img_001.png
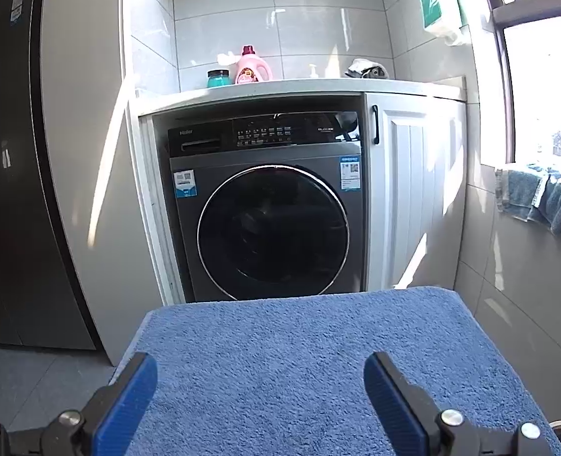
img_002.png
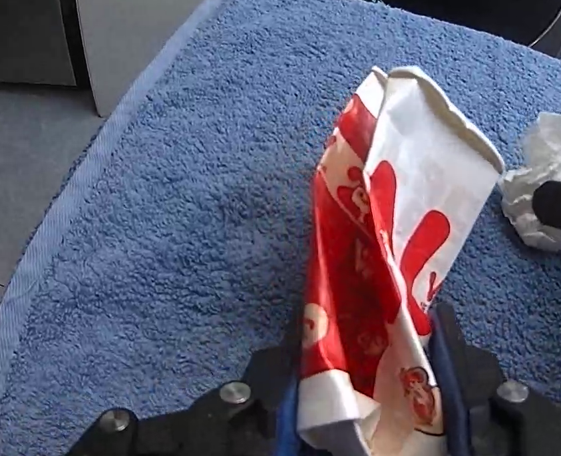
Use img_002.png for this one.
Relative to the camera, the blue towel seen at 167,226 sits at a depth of 6.0 inches.
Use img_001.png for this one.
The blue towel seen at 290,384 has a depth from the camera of 13.9 inches.
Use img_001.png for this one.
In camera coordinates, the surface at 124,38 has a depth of 28.0 inches.
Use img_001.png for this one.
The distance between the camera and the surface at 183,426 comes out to 11.4 inches.
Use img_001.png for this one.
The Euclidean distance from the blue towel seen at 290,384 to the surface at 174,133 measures 32.0 inches.
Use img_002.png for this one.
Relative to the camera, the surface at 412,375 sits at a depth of 3.5 inches.
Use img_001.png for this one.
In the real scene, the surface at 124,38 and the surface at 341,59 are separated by 42.5 inches, point to point.
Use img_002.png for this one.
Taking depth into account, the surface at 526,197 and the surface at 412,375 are 4.3 inches apart.
